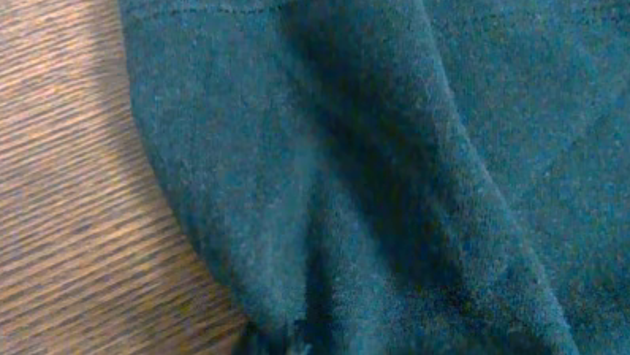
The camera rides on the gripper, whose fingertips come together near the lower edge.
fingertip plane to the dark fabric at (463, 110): 42 mm.
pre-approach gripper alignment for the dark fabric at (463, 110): Right 42 mm / up 31 mm.
